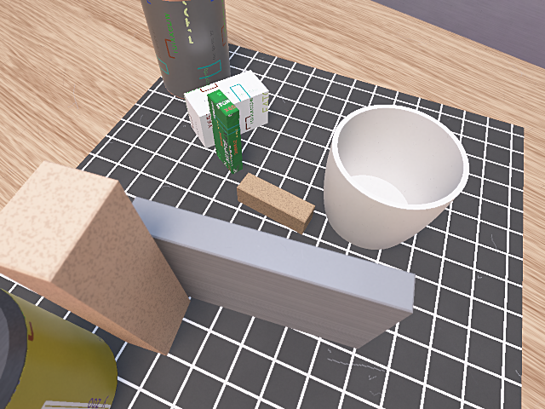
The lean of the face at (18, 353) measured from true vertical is 45°.
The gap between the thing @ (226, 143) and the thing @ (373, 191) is 7.3 centimeters.
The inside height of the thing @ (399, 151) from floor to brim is 7.5 centimeters.
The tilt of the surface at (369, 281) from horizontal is 0°.
